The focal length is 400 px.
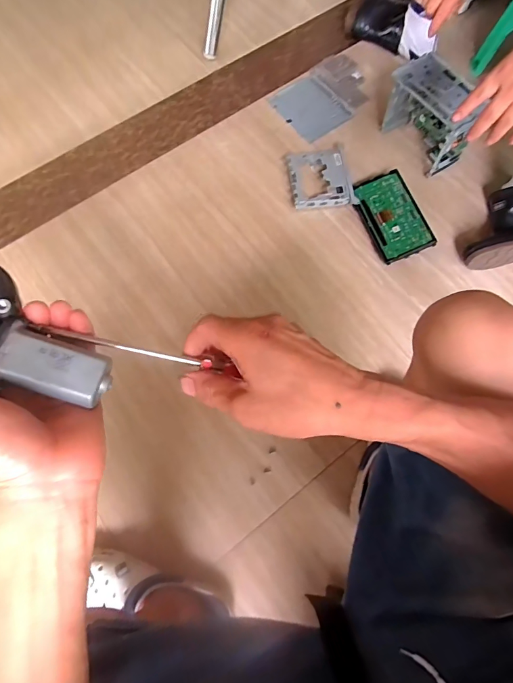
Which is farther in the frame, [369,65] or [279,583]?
[369,65]

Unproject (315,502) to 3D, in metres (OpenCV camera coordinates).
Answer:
(0.109, 0.297, 0.730)

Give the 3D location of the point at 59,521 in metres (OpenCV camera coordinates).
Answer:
(-0.113, 0.103, 0.226)

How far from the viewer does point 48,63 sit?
1.078 metres

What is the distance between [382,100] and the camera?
3.333 feet

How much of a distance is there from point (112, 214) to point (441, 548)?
0.885 metres

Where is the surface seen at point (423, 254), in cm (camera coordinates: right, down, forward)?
(36.8, -19.2, 87.2)

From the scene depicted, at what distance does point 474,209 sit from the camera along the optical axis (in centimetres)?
92.3

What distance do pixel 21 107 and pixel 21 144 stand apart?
13.5 cm

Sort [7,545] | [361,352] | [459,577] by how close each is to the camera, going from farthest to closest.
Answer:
[361,352]
[459,577]
[7,545]

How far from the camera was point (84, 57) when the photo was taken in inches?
42.42

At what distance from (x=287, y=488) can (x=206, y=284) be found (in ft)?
1.438

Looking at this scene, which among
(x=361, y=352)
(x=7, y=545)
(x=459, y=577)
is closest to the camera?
(x=7, y=545)

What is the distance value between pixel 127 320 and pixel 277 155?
538 millimetres

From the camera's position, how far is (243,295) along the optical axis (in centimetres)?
84.2

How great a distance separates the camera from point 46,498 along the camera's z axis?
224mm

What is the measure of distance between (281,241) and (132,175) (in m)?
0.393

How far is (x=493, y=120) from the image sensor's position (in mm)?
545

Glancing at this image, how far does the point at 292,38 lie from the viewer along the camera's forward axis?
109.4 cm

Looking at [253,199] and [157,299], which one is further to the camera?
[253,199]

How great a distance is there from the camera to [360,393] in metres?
0.252

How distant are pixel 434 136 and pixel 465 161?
0.102 m

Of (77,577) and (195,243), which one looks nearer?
(77,577)
